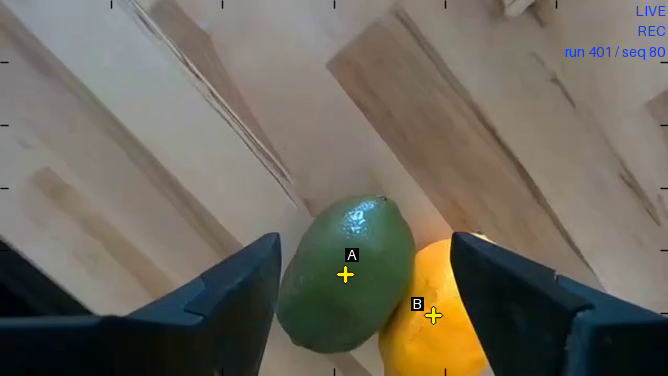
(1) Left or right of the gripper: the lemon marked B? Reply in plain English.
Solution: My answer: right.
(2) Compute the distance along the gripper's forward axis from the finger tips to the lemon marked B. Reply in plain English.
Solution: Something like 1.5 cm.
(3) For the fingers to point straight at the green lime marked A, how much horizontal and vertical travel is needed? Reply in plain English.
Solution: The offset is 0.9 cm to the left and 1.8 cm down.
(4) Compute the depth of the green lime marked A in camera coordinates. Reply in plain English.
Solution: Around 12.6 cm.
